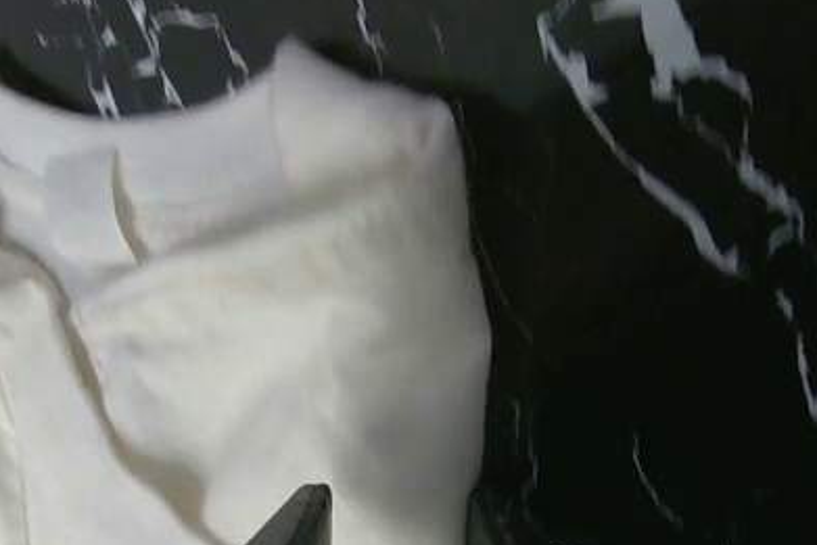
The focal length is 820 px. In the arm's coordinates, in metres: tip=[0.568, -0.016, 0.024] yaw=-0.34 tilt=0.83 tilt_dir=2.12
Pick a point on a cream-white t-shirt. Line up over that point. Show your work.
Cream-white t-shirt: pixel (164, 320)
Spot straight below the gripper: (415, 493)
Offset right in the picture ~ -0.071 m
Offset up in the picture ~ 0.021 m
Picture right, in the arm's axes = (cos(yaw), sin(yaw)) = (cos(-0.34), sin(-0.34)) = (0.943, -0.333)
Picture up, in the arm's axes = (-sin(yaw), cos(yaw)) = (0.333, 0.943)
Move = offset right * picture right + offset up * picture up = -0.071 * (0.943, -0.333) + 0.021 * (0.333, 0.943) = (-0.060, 0.043) m
Goal = tip + move = (0.568, -0.016) + (-0.060, 0.043) = (0.508, 0.027) m
Length of the move = sqrt((-0.060)**2 + 0.043**2) = 0.074 m
Already lined up (within 0.02 m)? 0.074 >= 0.02, so no
